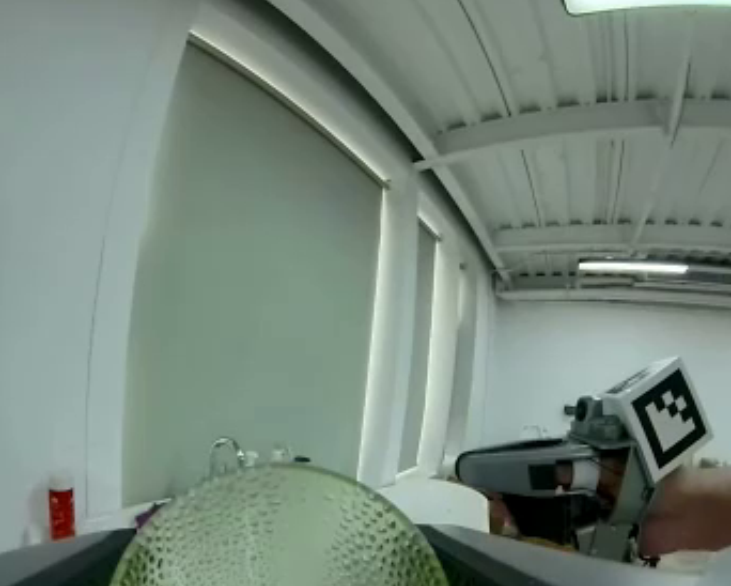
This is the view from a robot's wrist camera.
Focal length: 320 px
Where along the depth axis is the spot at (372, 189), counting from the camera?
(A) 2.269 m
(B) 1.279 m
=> (A) 2.269 m
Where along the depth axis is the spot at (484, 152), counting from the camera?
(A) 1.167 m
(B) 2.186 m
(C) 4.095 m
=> (B) 2.186 m
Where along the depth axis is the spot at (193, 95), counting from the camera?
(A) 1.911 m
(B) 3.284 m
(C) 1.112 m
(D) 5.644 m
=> (C) 1.112 m
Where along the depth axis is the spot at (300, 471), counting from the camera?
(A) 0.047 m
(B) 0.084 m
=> (B) 0.084 m
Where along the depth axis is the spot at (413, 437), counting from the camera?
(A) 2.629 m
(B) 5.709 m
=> (A) 2.629 m
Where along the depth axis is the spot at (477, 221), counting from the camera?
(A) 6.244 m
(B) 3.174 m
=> (B) 3.174 m
